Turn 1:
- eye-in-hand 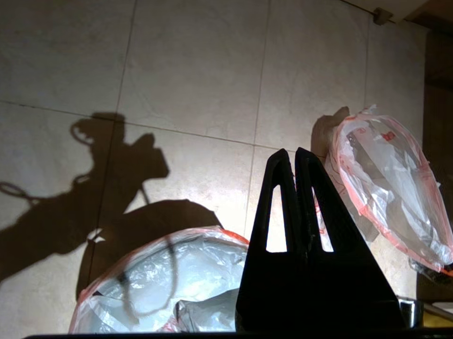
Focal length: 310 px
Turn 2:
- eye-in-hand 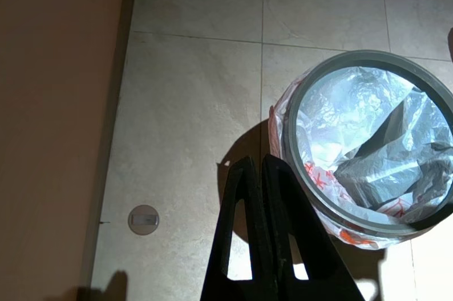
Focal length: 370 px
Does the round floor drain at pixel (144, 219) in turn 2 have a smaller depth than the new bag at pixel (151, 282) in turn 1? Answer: no
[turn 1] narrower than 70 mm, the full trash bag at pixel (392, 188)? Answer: no
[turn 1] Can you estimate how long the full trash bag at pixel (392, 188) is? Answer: 349 mm
